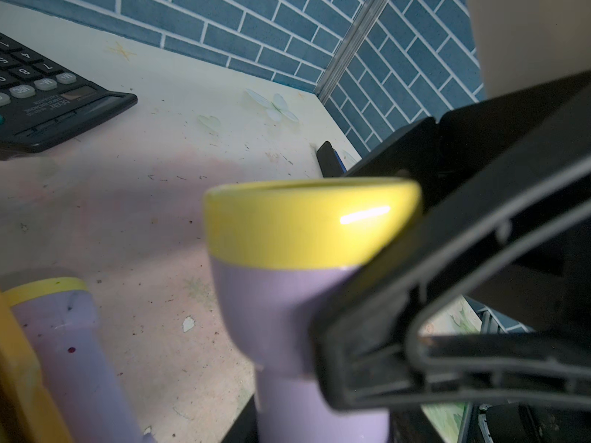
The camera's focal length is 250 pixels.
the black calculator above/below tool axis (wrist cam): 0.09 meters up.
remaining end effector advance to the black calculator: 0.18 meters.
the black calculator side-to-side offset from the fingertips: 0.25 meters to the left.
